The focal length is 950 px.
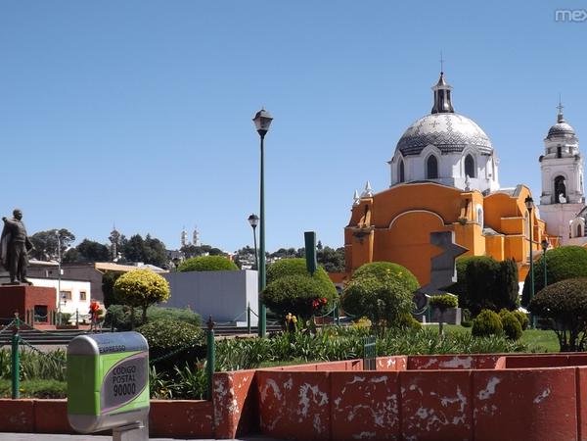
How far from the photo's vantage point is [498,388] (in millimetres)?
8655

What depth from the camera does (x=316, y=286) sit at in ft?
80.1

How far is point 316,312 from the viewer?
24854mm

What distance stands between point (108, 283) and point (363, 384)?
1334 inches

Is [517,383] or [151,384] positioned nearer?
[517,383]

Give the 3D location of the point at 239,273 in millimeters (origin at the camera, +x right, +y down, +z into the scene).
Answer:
(-1925, 1894, 33782)

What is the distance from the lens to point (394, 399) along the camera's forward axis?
9064mm

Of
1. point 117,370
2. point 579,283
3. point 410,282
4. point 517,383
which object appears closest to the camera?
point 117,370

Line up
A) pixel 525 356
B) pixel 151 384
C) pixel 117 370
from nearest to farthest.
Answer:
pixel 117 370 < pixel 151 384 < pixel 525 356

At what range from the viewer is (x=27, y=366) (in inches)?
494

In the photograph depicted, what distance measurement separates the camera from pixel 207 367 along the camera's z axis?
32.5 ft

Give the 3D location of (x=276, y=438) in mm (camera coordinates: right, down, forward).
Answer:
(-173, 2207, 9630)

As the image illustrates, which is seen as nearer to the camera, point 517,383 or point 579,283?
point 517,383

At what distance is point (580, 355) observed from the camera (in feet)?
41.1

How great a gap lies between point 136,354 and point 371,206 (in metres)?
63.9

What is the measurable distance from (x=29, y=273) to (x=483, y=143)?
3540cm

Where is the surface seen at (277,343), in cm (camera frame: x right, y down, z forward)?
(-23, 179, 1382)

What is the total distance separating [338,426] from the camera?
9.26 meters

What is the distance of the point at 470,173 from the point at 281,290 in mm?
51585

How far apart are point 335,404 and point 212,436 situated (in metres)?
1.38

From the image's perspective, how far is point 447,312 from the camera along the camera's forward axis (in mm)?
42242

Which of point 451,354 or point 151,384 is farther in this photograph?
point 451,354

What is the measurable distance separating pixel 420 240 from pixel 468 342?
49896 mm
